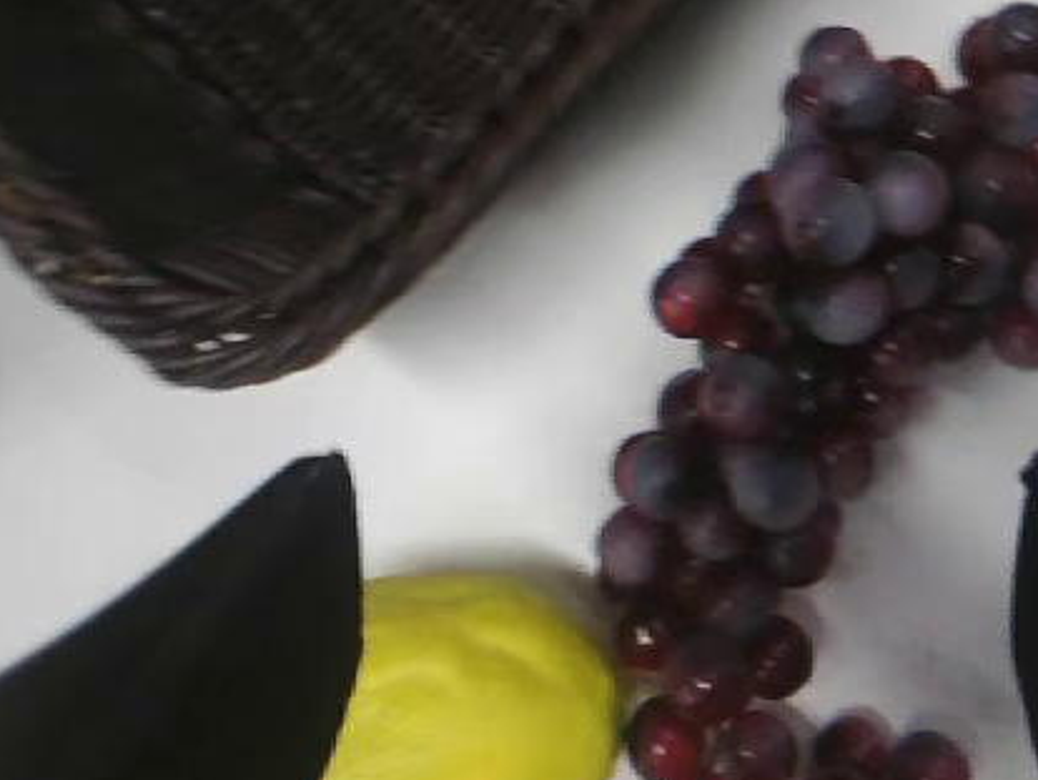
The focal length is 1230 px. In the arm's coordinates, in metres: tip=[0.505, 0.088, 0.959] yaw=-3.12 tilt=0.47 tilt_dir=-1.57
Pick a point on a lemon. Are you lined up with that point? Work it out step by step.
Lemon: pixel (475, 746)
Going straight down, the gripper lands at: (666, 444)
Gap right in the image ≈ -0.036 m
Gap up in the image ≈ -0.053 m
Image right, in the arm's axes = (cos(yaw), sin(yaw)) = (cos(-3.12), sin(-3.12)) = (-1.000, -0.022)
Image up, in the arm's axes = (-sin(yaw), cos(yaw)) = (0.022, -1.000)
Move = gap right * image right + gap up * image up = -0.036 * (-1.000, -0.022) + (-0.053) * (0.022, -1.000) = (0.035, 0.054) m
Target = tip + move = (0.505, 0.088) + (0.035, 0.054) = (0.540, 0.142) m
Distance to move = sqrt(0.035^2 + 0.054^2) = 0.064 m
Lined up (within 0.02 m)? 0.064 >= 0.02, so no
